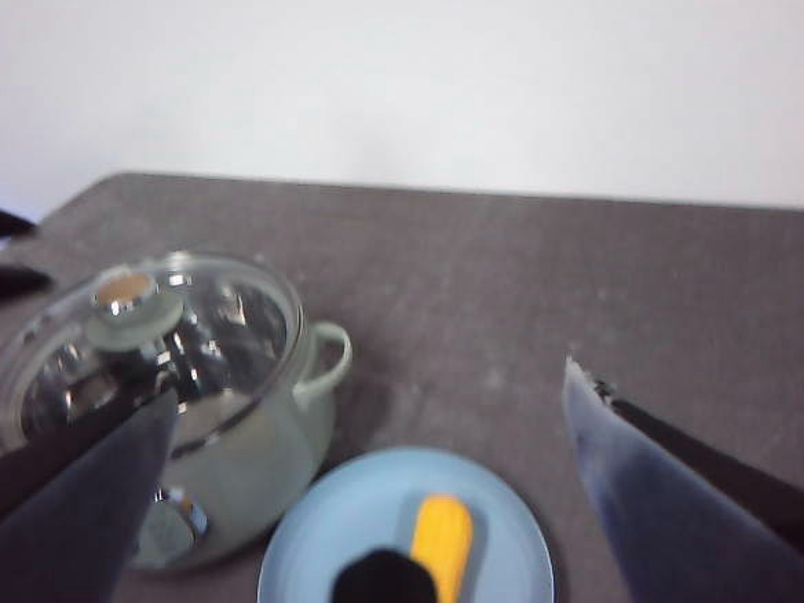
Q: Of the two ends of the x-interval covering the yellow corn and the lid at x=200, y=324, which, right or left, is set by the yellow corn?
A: right
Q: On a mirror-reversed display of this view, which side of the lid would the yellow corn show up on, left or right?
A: left
